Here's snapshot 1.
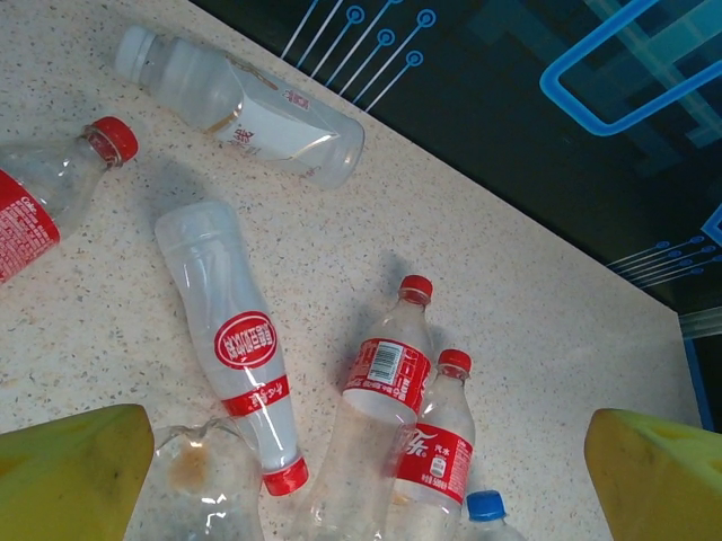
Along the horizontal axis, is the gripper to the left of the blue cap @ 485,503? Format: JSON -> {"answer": true}
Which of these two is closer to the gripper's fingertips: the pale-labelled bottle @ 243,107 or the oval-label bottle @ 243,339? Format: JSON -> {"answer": "oval-label bottle"}
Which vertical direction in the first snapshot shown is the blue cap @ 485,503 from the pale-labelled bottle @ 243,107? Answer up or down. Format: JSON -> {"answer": "down"}
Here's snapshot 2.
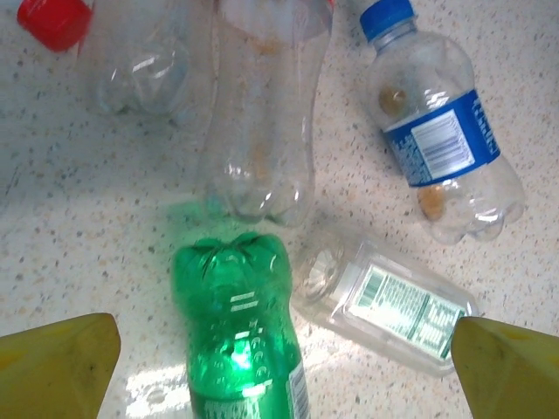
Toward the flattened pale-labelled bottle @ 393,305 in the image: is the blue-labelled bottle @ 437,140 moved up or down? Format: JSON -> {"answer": "down"}
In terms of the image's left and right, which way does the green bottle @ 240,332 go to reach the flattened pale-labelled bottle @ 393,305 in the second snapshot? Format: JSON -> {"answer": "right"}
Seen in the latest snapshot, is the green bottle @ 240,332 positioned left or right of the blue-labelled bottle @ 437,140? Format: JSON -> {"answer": "left"}
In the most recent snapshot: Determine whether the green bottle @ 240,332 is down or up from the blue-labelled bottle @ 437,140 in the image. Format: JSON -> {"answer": "down"}
